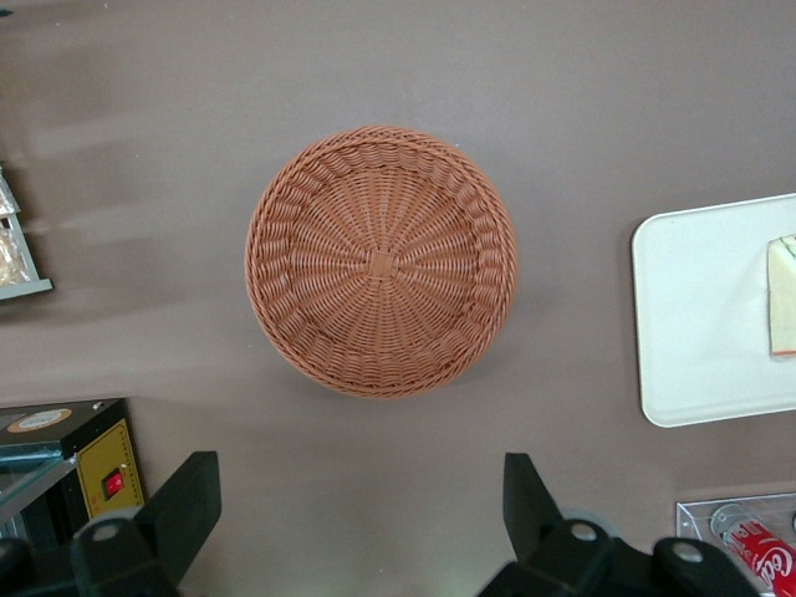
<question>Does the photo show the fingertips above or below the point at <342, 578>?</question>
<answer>In the photo, the fingertips are above the point at <342, 578>.</answer>
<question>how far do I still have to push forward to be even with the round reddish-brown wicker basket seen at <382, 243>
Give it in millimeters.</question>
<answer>It's 405 mm.</answer>
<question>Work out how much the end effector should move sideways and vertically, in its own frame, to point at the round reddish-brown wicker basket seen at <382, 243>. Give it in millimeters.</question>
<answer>The gripper should go 7 mm left and 57 mm up.</answer>
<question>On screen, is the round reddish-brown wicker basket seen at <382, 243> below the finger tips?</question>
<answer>No.</answer>
